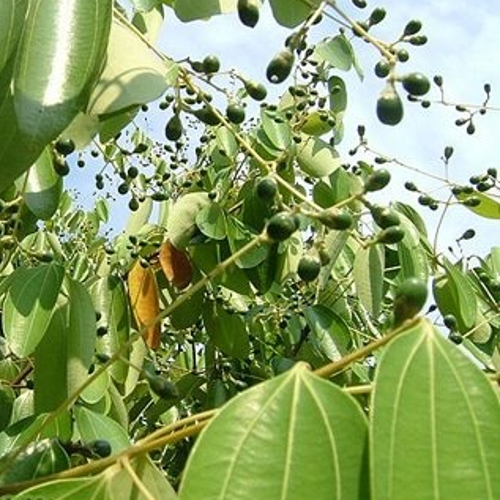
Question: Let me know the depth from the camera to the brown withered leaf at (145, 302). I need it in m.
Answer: 1.27

